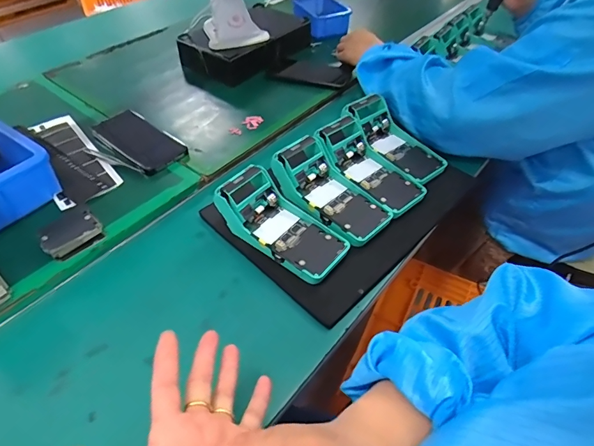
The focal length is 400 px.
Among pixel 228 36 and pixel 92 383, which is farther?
pixel 228 36

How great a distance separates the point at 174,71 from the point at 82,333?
1.862ft

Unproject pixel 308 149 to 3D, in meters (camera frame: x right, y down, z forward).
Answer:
(0.016, -0.107, 0.582)

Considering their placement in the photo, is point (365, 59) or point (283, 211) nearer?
point (283, 211)

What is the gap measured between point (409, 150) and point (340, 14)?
0.415 metres

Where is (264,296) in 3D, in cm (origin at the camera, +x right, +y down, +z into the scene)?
(-3.8, 8.7, 47.9)

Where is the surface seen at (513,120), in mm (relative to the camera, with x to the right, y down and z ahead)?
(289, -137, 538)

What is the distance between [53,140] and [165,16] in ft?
5.184

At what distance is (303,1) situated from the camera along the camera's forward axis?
92.7cm

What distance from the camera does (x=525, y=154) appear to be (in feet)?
1.973

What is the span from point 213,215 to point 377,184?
0.235 meters

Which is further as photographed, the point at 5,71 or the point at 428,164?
the point at 5,71

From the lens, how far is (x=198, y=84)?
0.814 metres

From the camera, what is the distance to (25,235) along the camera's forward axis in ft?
1.682

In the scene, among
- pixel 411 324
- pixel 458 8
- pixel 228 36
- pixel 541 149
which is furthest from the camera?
pixel 458 8

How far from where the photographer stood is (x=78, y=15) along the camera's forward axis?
1941 millimetres

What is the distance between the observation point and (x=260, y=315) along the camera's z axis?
46.3cm

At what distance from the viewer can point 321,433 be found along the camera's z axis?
0.839 ft

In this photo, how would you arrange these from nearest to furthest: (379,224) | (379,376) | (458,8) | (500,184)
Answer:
(379,376)
(379,224)
(500,184)
(458,8)

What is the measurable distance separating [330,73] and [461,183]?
350 mm

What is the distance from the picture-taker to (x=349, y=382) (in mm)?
331

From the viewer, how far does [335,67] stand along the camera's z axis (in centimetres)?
80.7

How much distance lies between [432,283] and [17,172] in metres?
0.734
